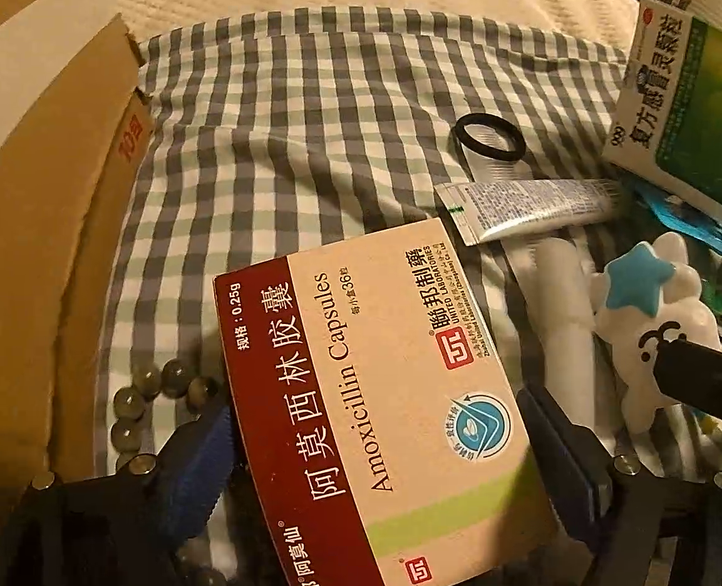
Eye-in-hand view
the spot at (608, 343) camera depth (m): 0.121
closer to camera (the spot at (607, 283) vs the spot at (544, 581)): spot at (544, 581)
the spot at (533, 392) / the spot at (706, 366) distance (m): 0.055
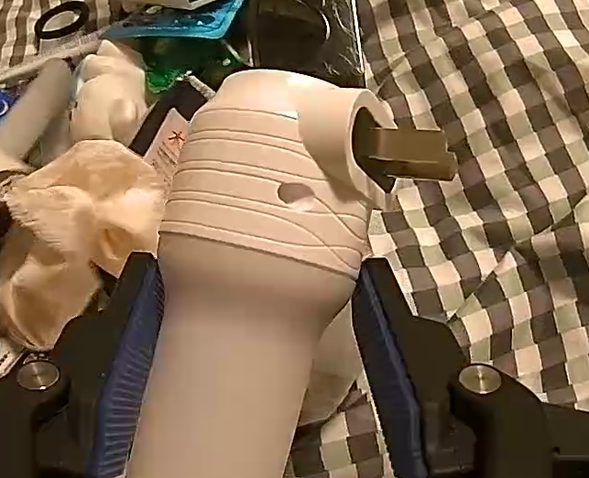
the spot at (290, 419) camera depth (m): 0.116
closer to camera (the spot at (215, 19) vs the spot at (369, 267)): spot at (369, 267)
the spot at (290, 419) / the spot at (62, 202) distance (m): 0.103
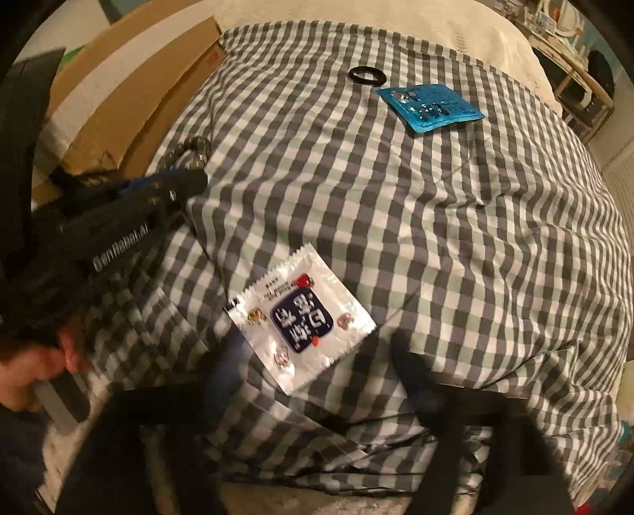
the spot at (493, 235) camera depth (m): 0.135
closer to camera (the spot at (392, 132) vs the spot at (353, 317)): spot at (353, 317)
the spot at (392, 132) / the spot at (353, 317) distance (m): 0.146
